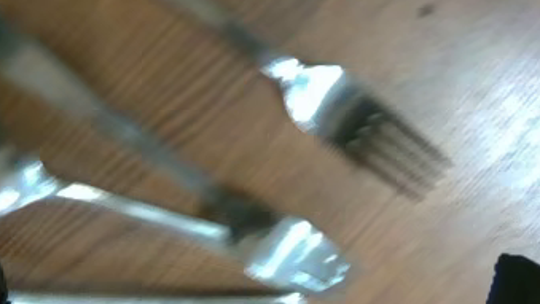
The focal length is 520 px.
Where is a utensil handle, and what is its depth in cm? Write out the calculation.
Position in the image: (209, 233)
Edges: (65, 186), (231, 241)
Apparent span = √((231 − 65)² + (241 − 186)²) = 175 px
Real span ≈ 7.1 cm
Distance from the camera = focal length × real span ÷ apparent span = 520 × 7.1 ÷ 175 = 21.1 cm
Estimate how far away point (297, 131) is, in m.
0.210
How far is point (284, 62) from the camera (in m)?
0.205
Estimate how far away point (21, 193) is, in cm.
20.5
